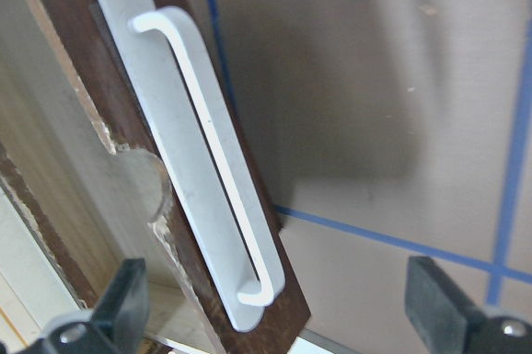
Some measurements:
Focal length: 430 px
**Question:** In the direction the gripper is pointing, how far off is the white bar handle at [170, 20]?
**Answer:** 4.3 centimeters

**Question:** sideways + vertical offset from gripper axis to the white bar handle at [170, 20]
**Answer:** 4.4 centimeters left / 9.0 centimeters up

